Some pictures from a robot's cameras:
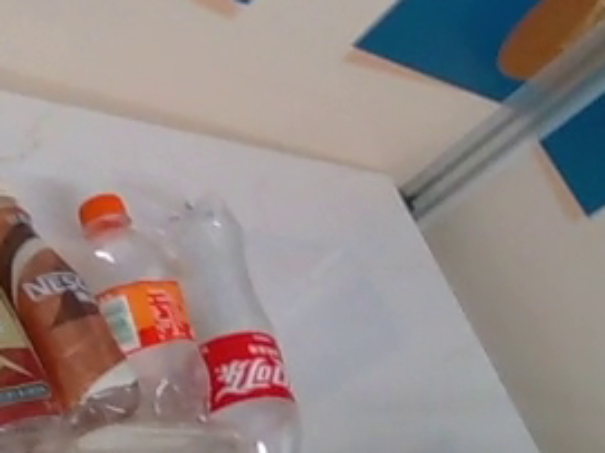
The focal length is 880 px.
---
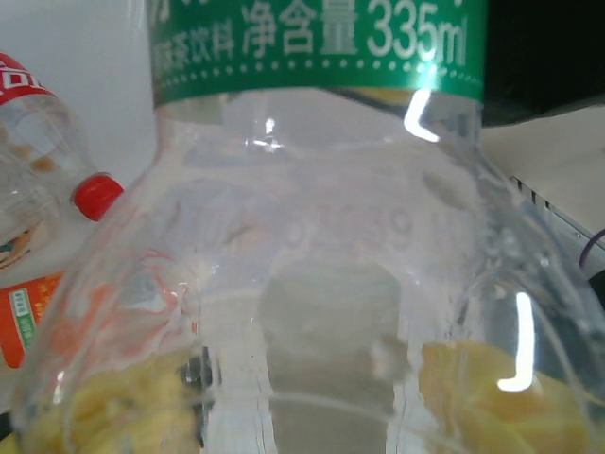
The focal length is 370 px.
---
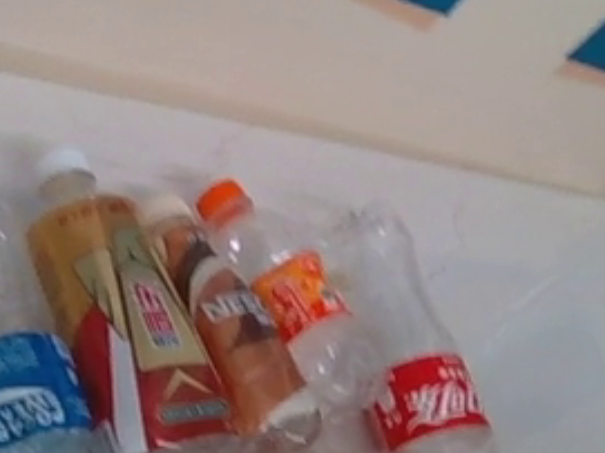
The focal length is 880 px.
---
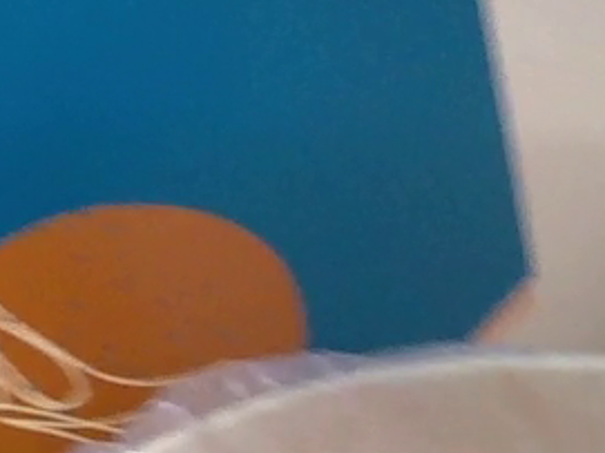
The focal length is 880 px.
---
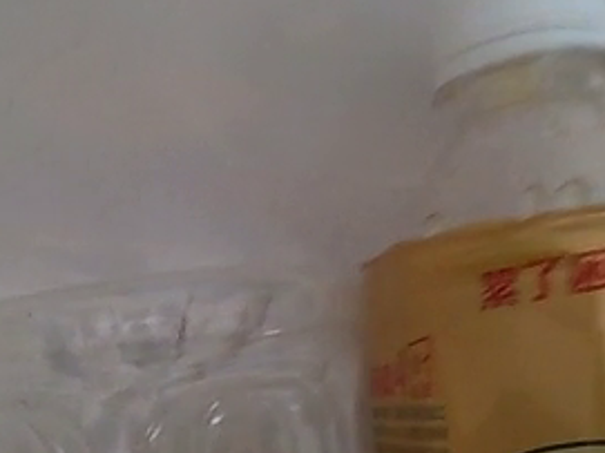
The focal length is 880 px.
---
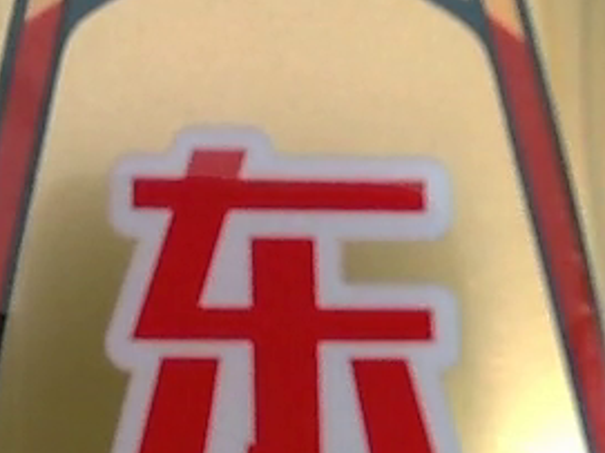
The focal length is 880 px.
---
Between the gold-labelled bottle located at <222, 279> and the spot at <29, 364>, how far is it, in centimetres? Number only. 1.3
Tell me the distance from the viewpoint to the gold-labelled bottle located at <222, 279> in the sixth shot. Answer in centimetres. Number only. 5.7
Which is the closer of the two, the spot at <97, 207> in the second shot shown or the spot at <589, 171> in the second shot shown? spot at <97, 207> in the second shot shown
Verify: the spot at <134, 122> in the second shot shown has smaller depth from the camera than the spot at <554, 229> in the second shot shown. yes
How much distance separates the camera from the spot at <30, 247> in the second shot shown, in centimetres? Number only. 22.7
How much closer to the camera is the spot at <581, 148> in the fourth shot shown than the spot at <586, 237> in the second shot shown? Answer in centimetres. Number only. 22.4
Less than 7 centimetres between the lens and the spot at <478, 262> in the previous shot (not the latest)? no
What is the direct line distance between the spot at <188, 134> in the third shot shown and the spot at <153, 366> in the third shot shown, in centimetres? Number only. 25.0
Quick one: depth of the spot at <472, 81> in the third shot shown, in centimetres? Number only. 69.4
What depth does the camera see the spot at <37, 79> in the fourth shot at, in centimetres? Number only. 20.0
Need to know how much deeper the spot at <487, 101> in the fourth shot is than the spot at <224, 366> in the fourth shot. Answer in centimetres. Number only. 4.4
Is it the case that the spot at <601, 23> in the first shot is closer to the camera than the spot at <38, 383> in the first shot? no
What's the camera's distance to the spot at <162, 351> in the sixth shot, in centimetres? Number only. 5.5
